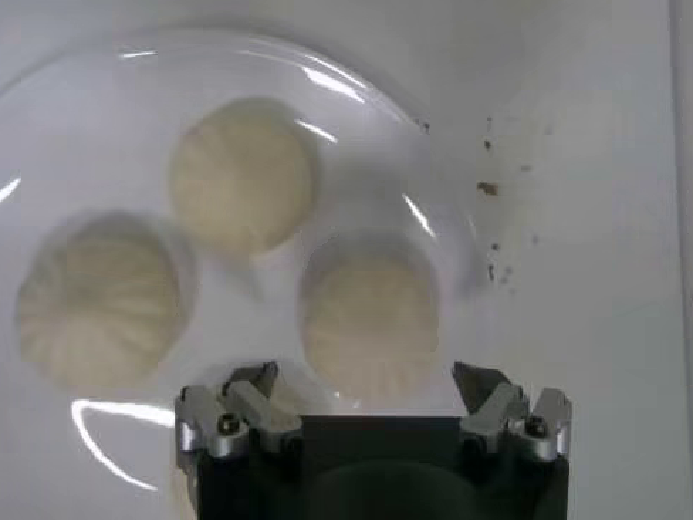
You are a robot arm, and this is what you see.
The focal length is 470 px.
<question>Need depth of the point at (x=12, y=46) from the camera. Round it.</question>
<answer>24 cm</answer>
